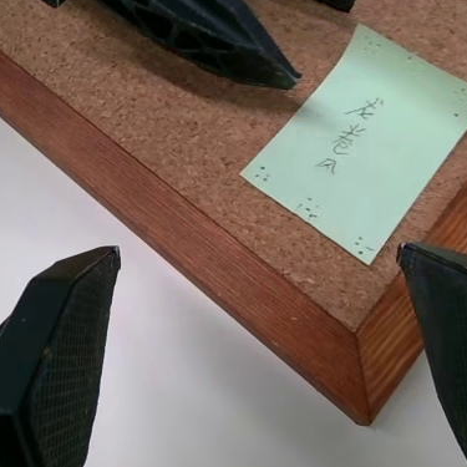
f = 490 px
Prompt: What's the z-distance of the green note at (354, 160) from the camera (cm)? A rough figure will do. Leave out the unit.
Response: 17

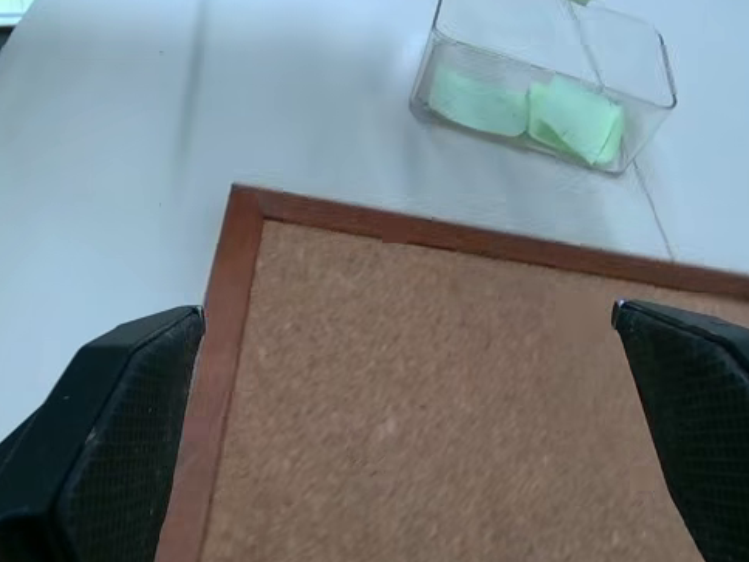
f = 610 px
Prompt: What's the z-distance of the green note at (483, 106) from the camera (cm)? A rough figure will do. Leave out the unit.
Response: 40

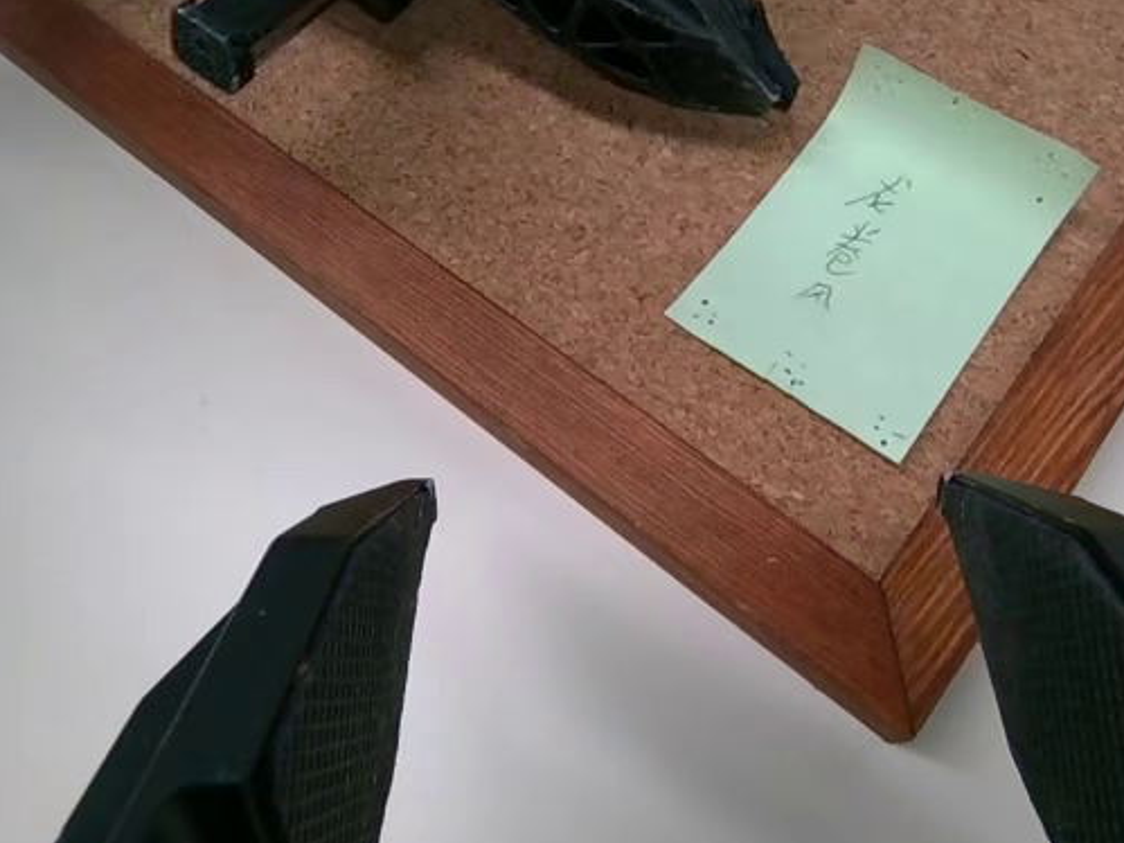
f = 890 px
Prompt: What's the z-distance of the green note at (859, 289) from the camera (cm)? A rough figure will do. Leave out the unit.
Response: 17

